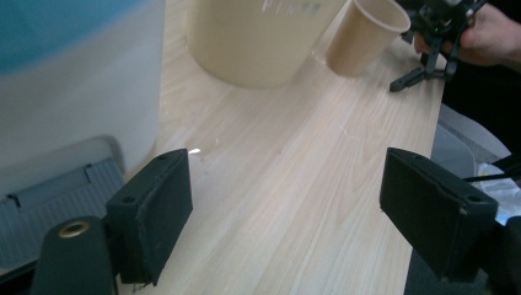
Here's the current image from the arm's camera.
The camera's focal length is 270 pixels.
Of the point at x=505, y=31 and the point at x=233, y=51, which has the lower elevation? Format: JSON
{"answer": "point at x=233, y=51"}
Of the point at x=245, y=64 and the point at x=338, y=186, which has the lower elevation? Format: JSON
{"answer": "point at x=338, y=186"}
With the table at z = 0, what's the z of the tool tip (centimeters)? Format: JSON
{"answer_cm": 11.0}
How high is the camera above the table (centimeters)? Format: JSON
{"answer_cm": 20.3}
